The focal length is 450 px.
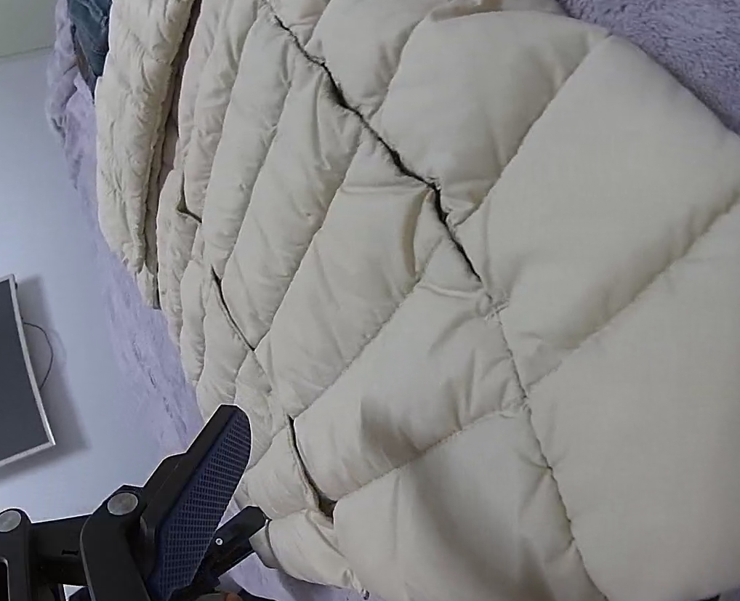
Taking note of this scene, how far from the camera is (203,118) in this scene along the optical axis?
0.611 feet

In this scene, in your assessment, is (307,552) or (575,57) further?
(307,552)

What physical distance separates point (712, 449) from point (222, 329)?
21.5 centimetres

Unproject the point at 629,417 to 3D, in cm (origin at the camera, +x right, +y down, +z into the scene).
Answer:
(4.7, 2.2, 6.9)

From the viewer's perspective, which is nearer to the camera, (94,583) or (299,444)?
(94,583)

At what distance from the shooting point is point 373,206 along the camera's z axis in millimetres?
111

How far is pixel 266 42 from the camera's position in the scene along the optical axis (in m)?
0.13

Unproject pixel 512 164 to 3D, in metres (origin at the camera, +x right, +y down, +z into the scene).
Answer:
(0.027, -0.026, 0.081)

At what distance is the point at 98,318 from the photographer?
62.38 inches

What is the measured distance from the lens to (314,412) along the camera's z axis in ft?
0.54

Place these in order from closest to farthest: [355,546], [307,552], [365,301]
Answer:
[365,301], [355,546], [307,552]

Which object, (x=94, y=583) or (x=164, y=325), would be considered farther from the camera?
(x=164, y=325)

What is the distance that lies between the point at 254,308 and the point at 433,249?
0.353 ft

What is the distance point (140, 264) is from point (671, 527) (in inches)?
15.88

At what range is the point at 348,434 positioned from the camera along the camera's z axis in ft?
0.47

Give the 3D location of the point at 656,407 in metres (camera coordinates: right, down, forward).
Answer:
(0.050, 0.019, 0.065)

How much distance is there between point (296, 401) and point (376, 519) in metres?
0.06

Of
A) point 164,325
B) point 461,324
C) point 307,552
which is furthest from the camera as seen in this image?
point 164,325

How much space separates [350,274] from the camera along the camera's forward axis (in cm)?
12.6

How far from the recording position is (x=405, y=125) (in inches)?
3.75

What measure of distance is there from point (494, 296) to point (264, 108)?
0.340ft

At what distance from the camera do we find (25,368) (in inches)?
50.40

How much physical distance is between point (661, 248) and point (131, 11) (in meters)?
0.30
